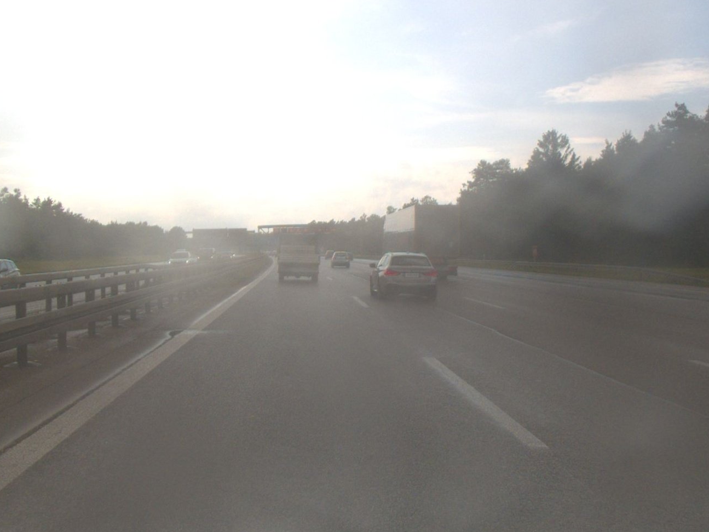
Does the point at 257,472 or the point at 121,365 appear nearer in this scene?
the point at 257,472

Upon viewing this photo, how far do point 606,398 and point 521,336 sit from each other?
7.06 metres

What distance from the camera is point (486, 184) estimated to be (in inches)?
1904

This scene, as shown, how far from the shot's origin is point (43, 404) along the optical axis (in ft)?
29.0

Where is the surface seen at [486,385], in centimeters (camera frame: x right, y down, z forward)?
(154, 132, 1037)

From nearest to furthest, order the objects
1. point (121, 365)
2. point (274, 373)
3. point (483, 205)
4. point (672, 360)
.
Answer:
point (274, 373)
point (121, 365)
point (672, 360)
point (483, 205)

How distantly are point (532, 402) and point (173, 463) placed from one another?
421 centimetres

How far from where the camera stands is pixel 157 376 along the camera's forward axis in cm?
1075

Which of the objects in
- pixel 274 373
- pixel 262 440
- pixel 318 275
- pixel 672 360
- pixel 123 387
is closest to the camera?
pixel 262 440

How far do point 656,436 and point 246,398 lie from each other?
4.03 m

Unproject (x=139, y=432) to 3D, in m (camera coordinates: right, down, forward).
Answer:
(-1.79, 1.33, 7.34)

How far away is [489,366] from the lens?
476 inches

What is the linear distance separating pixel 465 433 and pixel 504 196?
41214 mm

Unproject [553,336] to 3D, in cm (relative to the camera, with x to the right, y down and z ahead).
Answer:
(367, 124, 1653)

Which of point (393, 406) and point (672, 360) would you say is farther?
point (672, 360)

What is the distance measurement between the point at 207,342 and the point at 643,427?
820 cm

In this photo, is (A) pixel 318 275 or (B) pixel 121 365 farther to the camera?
(A) pixel 318 275

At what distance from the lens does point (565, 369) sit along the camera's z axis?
1197cm

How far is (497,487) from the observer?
569 centimetres

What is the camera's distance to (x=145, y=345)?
14.3 meters

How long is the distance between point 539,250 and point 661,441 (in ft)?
241

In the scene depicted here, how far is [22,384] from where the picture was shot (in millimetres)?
10085

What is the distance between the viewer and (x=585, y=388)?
10246 millimetres
